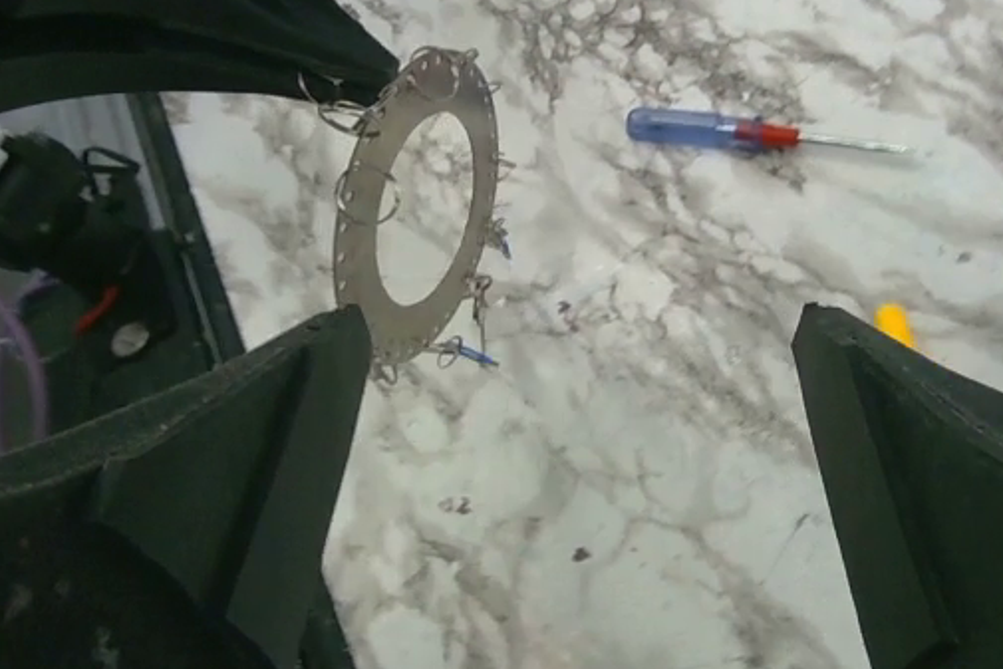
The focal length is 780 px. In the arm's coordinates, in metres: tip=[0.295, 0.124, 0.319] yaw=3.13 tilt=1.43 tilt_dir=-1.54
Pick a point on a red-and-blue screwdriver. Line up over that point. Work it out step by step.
Red-and-blue screwdriver: pixel (658, 126)
Going straight down, the gripper lands at: (762, 564)
Offset right in the image ≈ -0.038 m
Offset up in the image ≈ 0.282 m
Image right, in the arm's axes = (cos(yaw), sin(yaw)) = (cos(3.13), sin(3.13)) = (-1.000, 0.012)
Image up, in the arm's axes = (-sin(yaw), cos(yaw)) = (-0.012, -1.000)
Move = offset right × image right + offset up × image up = -0.038 × (-1.000, 0.012) + 0.282 × (-0.012, -1.000) = (0.035, -0.282) m
New position = tip + move = (0.295, 0.124) + (0.035, -0.282) = (0.330, -0.158) m
Length of the move = √(0.035² + (-0.282)²) = 0.284 m
Lined up to begin with (within 0.02 m)? 0.284 ≥ 0.02, so no
